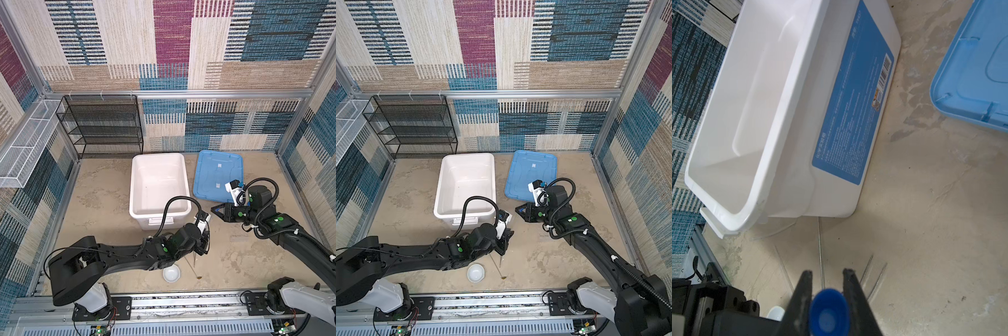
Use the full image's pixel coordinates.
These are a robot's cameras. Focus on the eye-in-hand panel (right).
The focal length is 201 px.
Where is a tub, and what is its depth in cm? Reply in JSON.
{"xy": [780, 117], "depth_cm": 15.8}
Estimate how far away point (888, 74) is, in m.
0.287
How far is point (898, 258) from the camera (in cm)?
23.9
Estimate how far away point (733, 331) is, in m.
0.140
